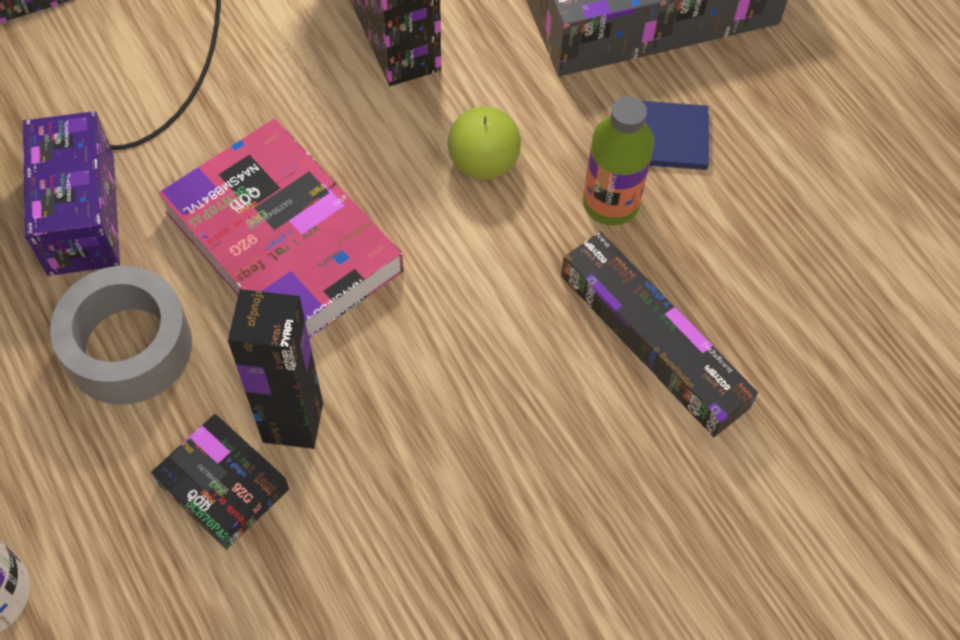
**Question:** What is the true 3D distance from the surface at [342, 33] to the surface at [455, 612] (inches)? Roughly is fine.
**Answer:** around 24 inches

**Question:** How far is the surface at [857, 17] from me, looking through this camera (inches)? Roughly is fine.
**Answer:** around 53 inches

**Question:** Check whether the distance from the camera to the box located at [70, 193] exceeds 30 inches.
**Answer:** yes

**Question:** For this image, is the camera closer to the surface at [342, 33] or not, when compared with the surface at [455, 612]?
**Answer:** no

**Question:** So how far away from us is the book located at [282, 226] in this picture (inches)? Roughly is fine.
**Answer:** around 47 inches

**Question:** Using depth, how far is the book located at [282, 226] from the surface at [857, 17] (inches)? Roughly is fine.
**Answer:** around 25 inches

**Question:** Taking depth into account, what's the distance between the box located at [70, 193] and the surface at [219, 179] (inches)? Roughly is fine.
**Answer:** around 5 inches

